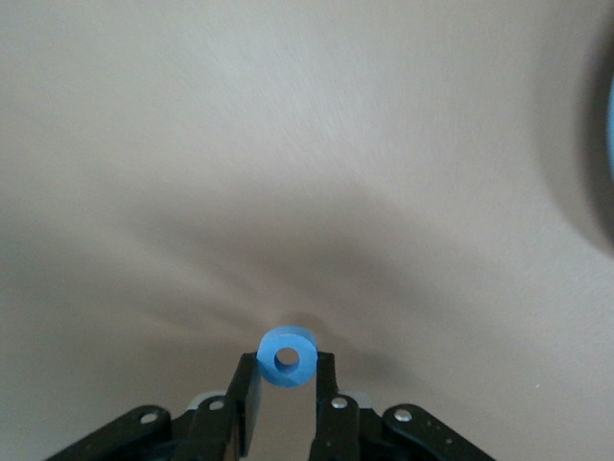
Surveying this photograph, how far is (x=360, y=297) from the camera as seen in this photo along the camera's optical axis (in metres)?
0.193

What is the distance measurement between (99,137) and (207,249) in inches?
2.90

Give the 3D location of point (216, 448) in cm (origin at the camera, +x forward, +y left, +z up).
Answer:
(9.0, 2.3, -5.2)

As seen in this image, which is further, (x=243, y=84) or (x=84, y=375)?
(x=84, y=375)

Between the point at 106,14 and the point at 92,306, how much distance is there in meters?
0.141

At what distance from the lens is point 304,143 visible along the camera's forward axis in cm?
17.8

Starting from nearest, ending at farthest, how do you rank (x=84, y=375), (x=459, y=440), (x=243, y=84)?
(x=459, y=440) < (x=243, y=84) < (x=84, y=375)

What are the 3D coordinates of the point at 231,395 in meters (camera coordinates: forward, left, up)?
(0.125, 0.027, -0.054)

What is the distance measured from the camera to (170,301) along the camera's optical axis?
0.193m

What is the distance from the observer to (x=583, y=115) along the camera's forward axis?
0.178m

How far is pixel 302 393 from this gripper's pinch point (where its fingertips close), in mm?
47

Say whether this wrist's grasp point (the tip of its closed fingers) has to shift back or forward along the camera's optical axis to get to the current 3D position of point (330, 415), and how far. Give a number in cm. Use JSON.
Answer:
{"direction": "back", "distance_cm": 5.3}

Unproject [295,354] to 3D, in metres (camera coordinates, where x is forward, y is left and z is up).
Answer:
(0.179, 0.007, -0.058)

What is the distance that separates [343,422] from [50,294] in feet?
0.553

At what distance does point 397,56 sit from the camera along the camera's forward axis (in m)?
0.171

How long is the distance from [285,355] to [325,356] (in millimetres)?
31

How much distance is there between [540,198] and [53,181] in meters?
0.241

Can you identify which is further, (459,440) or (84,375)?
(84,375)

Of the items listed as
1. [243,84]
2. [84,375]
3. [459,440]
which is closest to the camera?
[459,440]

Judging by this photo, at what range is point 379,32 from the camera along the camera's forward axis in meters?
0.169

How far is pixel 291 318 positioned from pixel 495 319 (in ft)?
0.357

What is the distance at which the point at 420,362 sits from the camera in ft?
0.659

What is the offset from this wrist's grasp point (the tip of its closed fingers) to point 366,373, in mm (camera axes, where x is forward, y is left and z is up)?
(38, -41, -13)

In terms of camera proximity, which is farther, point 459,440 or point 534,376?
point 534,376

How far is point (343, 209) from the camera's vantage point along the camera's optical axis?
18.5cm

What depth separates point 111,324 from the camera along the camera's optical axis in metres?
0.194

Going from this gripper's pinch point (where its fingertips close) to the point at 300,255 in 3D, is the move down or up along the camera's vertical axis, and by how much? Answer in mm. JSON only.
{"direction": "up", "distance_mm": 51}
